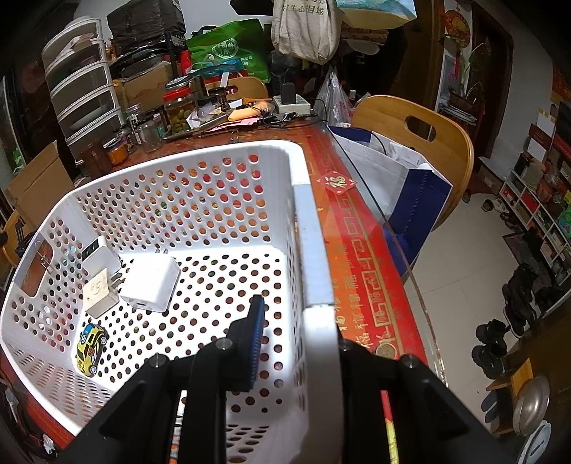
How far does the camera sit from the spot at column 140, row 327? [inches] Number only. 7.4
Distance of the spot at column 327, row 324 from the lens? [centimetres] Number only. 7.7
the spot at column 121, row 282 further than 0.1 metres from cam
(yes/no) Yes.
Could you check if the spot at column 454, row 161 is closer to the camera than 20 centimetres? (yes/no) No.
